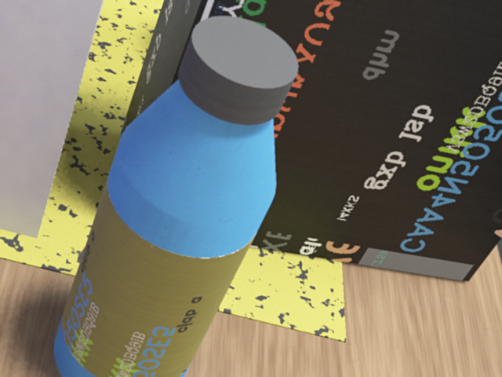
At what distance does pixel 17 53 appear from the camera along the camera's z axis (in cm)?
31.1

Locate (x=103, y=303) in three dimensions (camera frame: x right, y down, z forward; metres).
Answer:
(-0.046, 0.036, 0.297)

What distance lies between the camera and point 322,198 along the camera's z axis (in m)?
0.387

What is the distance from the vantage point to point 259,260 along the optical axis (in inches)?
15.81

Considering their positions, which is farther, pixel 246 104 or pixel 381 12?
pixel 381 12

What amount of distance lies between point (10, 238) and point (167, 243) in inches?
4.59

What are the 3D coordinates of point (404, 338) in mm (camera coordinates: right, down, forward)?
(64, 63, 399)

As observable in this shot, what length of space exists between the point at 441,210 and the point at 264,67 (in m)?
0.171

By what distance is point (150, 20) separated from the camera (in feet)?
1.632

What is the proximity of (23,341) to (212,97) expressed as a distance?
0.449ft

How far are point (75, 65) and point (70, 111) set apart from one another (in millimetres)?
20

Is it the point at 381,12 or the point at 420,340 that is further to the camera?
the point at 420,340

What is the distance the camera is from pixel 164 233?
0.884ft

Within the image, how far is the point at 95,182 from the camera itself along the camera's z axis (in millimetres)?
402

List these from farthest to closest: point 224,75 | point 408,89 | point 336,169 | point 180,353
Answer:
point 336,169, point 408,89, point 180,353, point 224,75

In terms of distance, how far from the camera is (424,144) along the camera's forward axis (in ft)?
1.217

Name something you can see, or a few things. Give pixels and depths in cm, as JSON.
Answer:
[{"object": "bottle", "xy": [179, 208], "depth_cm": 26.3}]

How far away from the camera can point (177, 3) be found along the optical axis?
13.85 inches
